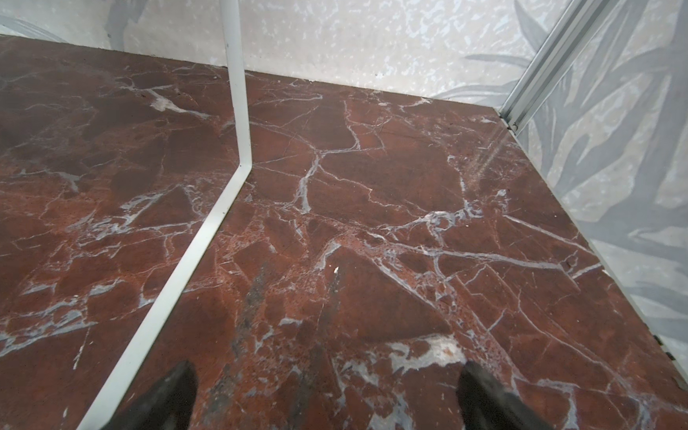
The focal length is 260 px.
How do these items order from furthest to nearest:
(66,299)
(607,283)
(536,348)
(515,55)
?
1. (515,55)
2. (607,283)
3. (536,348)
4. (66,299)

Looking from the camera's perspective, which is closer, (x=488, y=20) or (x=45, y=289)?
(x=45, y=289)

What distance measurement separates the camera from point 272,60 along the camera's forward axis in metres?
0.39

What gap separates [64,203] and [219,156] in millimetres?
119

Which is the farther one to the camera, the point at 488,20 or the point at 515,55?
the point at 515,55

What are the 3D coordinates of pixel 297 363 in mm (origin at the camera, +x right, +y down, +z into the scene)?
(-28, 83, 155)

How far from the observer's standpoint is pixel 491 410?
0.08 metres

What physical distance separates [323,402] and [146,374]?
3.86 inches

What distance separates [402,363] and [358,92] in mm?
323

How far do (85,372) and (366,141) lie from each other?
0.29 m

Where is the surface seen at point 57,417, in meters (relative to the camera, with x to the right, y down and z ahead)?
(-0.140, 0.093, 0.116)

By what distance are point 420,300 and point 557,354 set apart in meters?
0.10

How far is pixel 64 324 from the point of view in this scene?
0.14 m

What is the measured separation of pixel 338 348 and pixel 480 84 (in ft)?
1.44

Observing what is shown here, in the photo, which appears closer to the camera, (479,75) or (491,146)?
(491,146)

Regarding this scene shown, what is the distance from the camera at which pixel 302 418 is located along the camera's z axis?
139 mm

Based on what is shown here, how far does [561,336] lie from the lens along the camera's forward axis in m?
0.20

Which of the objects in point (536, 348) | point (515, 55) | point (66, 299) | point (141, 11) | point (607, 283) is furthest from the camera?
point (515, 55)

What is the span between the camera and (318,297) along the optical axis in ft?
0.60

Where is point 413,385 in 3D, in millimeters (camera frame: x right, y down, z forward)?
(41, 97, 162)

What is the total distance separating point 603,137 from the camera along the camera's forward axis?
345 mm

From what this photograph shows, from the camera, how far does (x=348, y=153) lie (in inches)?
11.30

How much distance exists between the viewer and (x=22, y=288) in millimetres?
145
